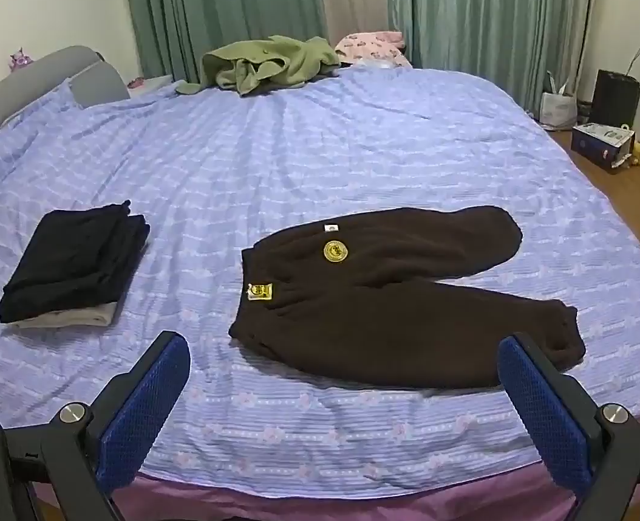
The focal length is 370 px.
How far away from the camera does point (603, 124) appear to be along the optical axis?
1887 millimetres

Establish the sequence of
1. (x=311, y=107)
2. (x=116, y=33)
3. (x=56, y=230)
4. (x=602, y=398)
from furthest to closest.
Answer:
1. (x=116, y=33)
2. (x=311, y=107)
3. (x=56, y=230)
4. (x=602, y=398)

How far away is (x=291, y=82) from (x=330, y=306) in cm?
119.0

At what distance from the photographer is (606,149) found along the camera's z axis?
1.698 metres

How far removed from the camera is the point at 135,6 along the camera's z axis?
191.4cm

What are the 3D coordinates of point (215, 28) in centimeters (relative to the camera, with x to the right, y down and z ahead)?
(-72.5, -151.9, 208.1)

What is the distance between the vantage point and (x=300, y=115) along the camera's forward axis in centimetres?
114.1

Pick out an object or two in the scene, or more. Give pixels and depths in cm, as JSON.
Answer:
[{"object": "bed", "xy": [408, 156], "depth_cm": 92.1}, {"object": "dark brown pants", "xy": [395, 295], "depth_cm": 57.5}]

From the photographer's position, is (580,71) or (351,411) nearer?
(351,411)

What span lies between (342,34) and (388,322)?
2201 mm

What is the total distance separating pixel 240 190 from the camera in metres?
0.853

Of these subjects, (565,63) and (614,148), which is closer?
(614,148)

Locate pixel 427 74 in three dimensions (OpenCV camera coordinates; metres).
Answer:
(0.485, -0.841, 1.499)

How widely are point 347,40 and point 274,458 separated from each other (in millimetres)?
2133

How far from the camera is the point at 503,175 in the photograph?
84.2 centimetres

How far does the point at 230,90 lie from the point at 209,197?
3.110ft

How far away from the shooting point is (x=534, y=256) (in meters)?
0.632

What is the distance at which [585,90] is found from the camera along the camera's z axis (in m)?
2.106
